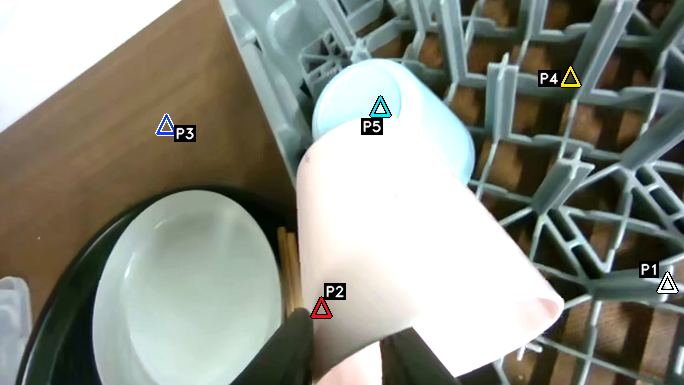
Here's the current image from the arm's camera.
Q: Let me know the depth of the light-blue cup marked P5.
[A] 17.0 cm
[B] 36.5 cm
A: A
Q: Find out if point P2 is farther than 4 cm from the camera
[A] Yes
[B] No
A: A
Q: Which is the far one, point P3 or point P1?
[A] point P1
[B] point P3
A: B
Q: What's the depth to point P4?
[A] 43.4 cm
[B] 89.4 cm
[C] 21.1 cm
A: C
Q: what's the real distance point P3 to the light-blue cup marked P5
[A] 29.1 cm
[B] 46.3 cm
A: A
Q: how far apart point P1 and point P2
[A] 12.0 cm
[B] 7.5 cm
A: A
